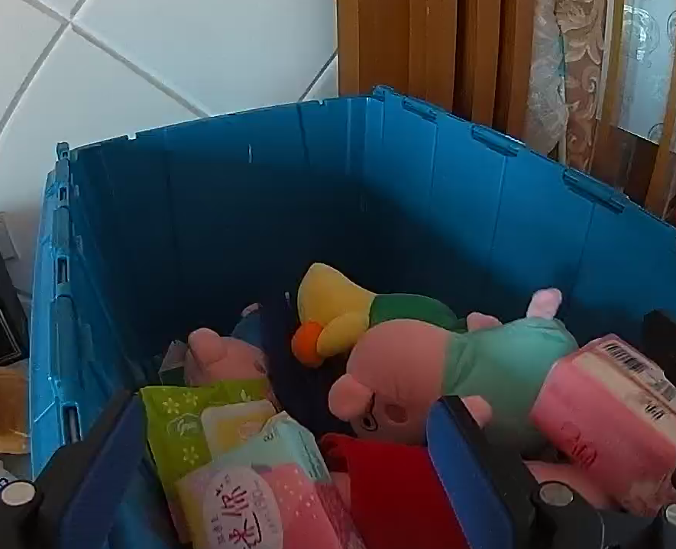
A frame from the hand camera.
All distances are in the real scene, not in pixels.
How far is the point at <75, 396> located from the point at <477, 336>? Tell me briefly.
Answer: Roughly 250 millimeters.
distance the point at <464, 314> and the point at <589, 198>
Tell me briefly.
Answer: Looks like 200 millimeters.
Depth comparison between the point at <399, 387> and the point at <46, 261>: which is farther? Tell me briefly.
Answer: The point at <399, 387> is deeper.
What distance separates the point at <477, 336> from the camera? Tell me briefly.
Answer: Roughly 312 millimeters from the viewpoint.
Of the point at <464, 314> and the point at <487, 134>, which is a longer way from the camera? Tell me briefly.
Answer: the point at <464, 314>
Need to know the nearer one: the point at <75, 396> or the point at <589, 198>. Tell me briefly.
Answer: Should be the point at <75, 396>.
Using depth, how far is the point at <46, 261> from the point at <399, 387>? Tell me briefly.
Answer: About 241 millimeters, straight-line.
